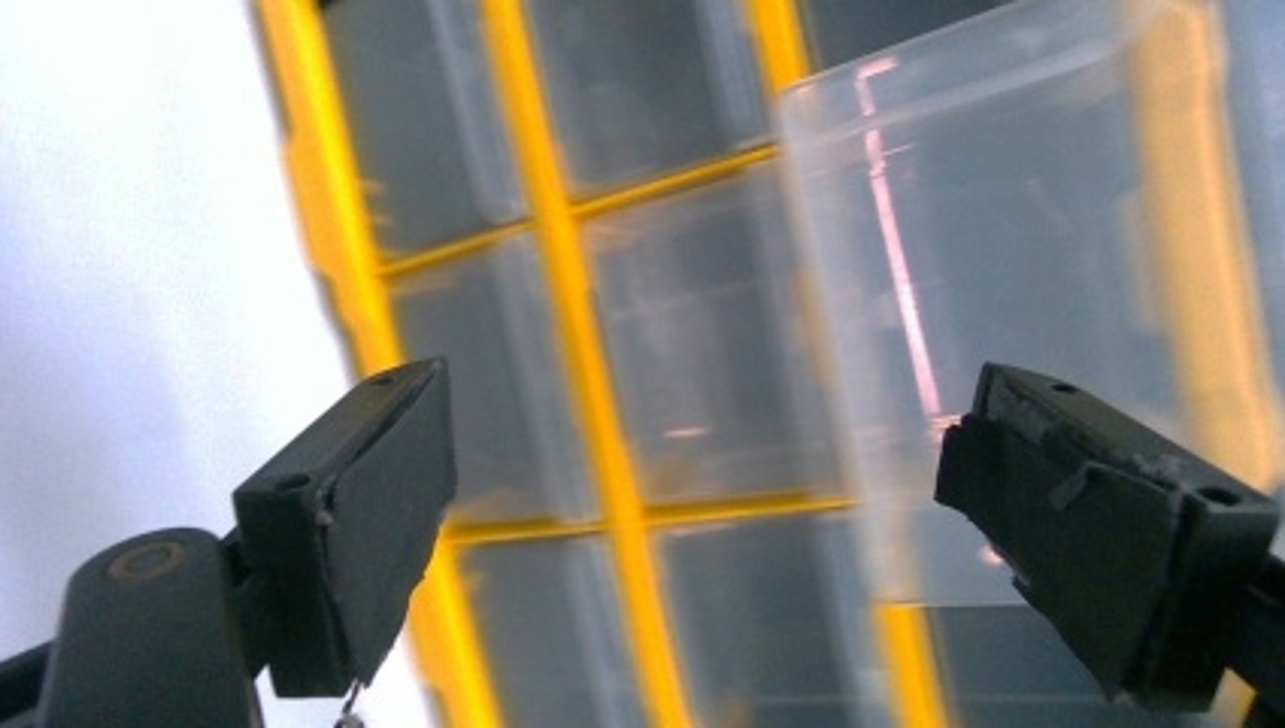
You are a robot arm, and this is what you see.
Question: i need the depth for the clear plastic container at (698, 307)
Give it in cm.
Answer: Somewhere near 23.8 cm.

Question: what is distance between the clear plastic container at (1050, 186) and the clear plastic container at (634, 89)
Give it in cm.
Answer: Approximately 13.8 cm.

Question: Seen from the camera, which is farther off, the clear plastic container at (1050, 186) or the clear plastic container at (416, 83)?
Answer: Probably the clear plastic container at (416, 83).

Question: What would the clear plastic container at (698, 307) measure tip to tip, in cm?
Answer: It's about 11.1 cm long.

